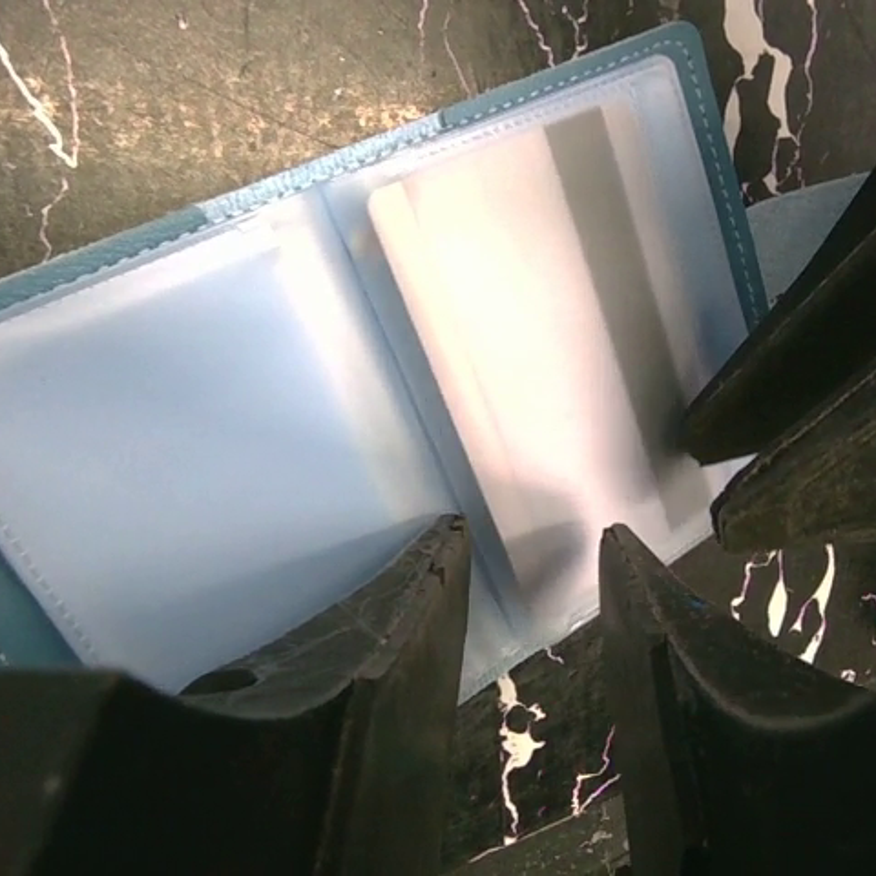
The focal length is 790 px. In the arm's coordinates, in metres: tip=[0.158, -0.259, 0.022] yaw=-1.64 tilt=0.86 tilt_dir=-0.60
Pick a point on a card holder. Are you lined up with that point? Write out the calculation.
Card holder: at (199, 418)
Spot straight below the gripper: (527, 538)
Offset right in the image ≈ -0.057 m
Offset up in the image ≈ 0.026 m
Image right, in the arm's axes = (cos(yaw), sin(yaw)) = (cos(-1.64), sin(-1.64)) = (-0.069, -0.998)
Image up, in the arm's axes = (-sin(yaw), cos(yaw)) = (0.998, -0.069)
Move = offset right × image right + offset up × image up = -0.057 × (-0.069, -0.998) + 0.026 × (0.998, -0.069) = (0.030, 0.055) m
Goal = tip + move = (0.158, -0.259) + (0.030, 0.055) = (0.188, -0.204) m
Length of the move = √(0.030² + 0.055²) = 0.063 m
Lined up (within 0.02 m)? 0.063 ≥ 0.02, so no
